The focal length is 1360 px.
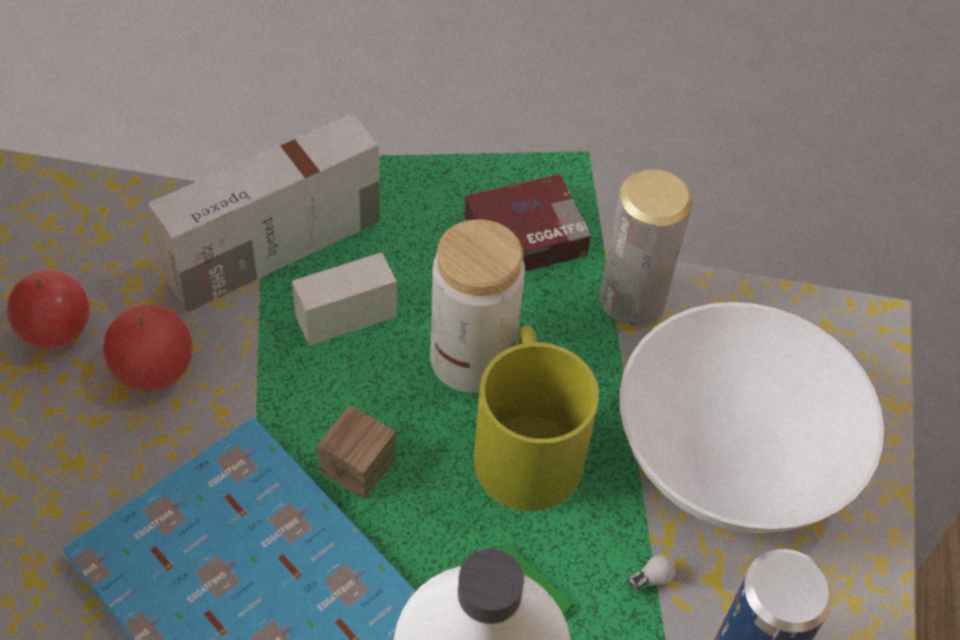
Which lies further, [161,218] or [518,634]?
[161,218]

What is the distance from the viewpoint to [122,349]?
0.980 metres

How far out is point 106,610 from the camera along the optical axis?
921 mm

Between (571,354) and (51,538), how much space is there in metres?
0.385

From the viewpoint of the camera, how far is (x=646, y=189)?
38.76 inches

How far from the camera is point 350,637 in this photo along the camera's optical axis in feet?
2.954

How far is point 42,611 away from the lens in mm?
918

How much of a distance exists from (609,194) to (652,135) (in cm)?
15.1

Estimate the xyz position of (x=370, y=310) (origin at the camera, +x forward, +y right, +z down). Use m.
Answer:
(1.051, -0.085, -0.007)

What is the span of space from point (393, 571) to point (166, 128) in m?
1.403

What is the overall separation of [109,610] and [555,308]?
1.342 ft

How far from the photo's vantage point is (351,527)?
3.107 feet

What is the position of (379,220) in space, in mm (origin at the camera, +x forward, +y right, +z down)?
(1126, -83, -83)

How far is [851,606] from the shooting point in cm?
94.8

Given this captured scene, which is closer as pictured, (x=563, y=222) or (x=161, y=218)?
(x=161, y=218)

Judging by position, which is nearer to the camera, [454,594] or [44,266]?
[454,594]

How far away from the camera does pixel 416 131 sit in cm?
219.4
